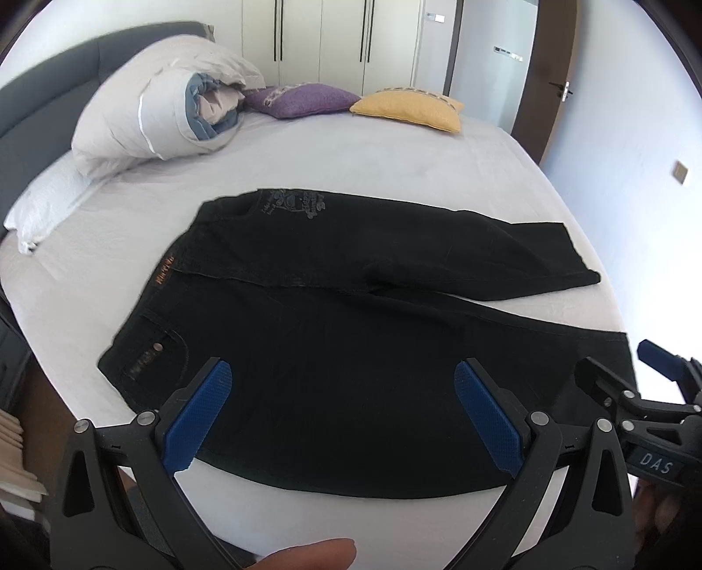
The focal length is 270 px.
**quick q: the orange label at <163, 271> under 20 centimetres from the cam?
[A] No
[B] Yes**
[A]

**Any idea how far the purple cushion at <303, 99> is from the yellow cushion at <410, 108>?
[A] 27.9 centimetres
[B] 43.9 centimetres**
[B]

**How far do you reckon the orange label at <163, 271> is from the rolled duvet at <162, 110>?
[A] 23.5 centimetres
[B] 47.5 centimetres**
[B]

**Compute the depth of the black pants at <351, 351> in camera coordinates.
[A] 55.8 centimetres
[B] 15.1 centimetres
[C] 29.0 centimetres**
[C]

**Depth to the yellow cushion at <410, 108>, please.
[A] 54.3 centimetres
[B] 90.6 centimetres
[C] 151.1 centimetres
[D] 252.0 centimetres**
[B]

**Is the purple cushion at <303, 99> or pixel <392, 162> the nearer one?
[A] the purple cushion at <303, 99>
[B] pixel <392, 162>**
[B]

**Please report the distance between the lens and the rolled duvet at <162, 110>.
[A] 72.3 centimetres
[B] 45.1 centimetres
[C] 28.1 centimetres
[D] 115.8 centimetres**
[B]

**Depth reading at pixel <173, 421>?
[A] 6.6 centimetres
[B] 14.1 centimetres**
[A]

